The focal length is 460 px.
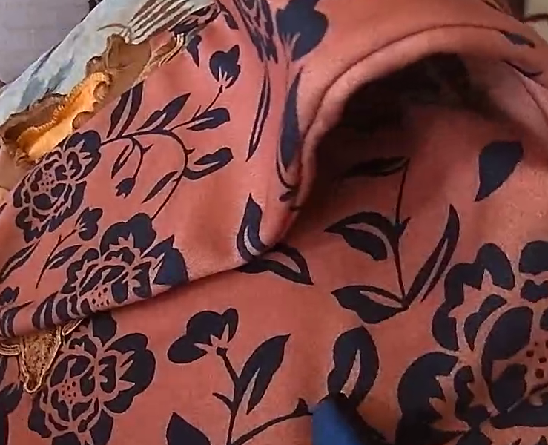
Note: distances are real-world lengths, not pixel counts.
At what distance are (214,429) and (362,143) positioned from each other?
0.11 metres

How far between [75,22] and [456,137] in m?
0.50

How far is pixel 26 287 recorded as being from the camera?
21.2 centimetres

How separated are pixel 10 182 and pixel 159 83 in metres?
0.15

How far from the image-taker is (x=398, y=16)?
95 millimetres

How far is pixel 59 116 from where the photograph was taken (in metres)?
0.30

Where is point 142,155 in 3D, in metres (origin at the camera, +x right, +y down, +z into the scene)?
(-0.063, -0.034, 0.217)

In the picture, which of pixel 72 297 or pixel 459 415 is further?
pixel 72 297

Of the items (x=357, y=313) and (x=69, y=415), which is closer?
(x=357, y=313)

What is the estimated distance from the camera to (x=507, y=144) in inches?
4.55

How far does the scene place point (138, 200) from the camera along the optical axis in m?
0.20

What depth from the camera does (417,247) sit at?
0.417 feet

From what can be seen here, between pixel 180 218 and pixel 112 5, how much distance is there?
33.0 centimetres

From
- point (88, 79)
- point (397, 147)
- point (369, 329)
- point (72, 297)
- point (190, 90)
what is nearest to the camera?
point (369, 329)

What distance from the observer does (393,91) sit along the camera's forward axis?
0.15 m

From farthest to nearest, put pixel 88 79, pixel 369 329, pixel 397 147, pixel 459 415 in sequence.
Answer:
pixel 88 79 → pixel 397 147 → pixel 369 329 → pixel 459 415

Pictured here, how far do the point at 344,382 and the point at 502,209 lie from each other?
6.3 cm

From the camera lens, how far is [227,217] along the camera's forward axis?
16.7cm

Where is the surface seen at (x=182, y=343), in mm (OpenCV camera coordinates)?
(-31, 42, 153)

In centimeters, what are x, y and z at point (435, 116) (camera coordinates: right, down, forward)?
(5.4, -3.4, 13.9)

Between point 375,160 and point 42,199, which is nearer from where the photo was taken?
point 375,160

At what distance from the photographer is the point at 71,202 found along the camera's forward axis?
0.757 ft

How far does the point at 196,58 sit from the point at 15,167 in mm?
168
